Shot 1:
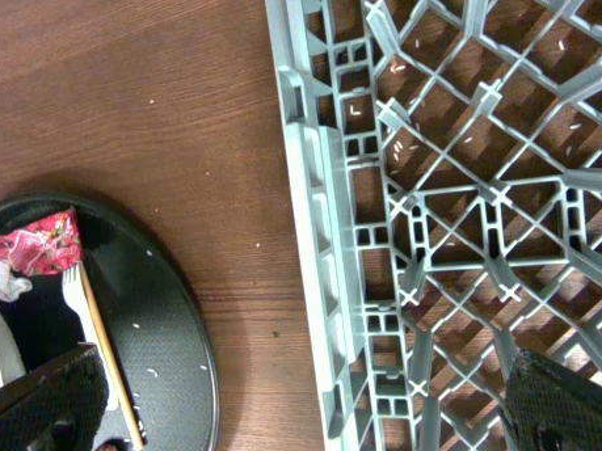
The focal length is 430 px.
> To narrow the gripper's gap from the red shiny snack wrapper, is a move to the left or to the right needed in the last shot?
left
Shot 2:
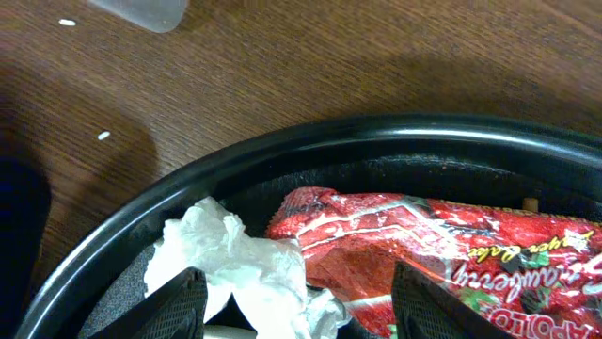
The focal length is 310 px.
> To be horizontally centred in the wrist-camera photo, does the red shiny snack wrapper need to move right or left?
left
